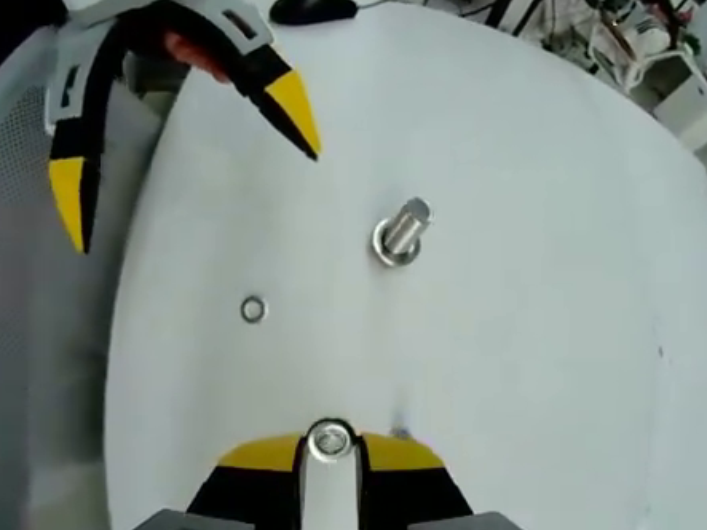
- distant one of the large upright bolt at column 401, row 232, the small washer at column 332, row 442: The large upright bolt
- 3D distance between the surface at column 412, row 184 and the large upright bolt at column 401, row 232: 8.6 cm
- the surface at column 572, row 304 z-depth: 27.8 cm
